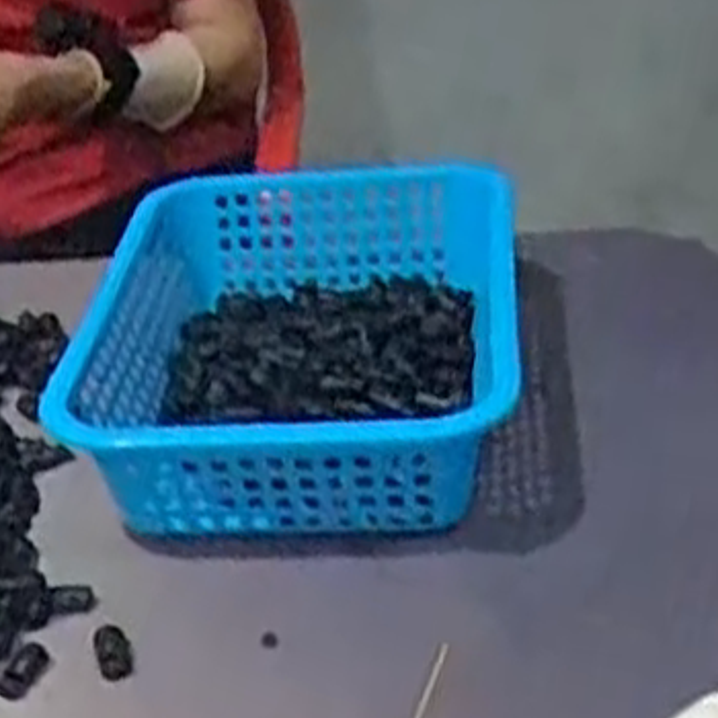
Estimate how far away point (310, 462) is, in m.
0.73
